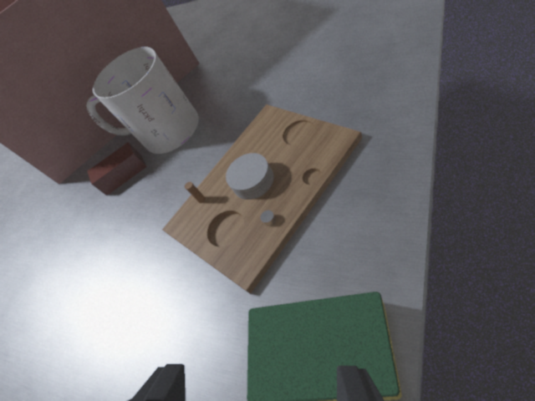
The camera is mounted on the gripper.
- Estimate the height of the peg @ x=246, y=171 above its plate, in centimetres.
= 2
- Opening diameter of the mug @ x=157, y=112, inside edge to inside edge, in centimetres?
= 9
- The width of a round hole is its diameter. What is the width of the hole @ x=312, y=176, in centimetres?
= 2
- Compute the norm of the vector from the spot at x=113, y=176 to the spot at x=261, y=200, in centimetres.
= 23
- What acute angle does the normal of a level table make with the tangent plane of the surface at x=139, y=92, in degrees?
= 0
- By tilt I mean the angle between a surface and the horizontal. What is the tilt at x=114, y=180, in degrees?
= 90
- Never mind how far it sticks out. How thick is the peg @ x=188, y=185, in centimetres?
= 1
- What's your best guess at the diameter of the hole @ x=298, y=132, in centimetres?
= 4
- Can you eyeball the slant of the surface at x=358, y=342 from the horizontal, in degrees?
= 0
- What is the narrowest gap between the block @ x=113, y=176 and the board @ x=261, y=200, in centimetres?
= 11
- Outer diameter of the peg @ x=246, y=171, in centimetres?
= 5
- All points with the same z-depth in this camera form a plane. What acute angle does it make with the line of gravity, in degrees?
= 51
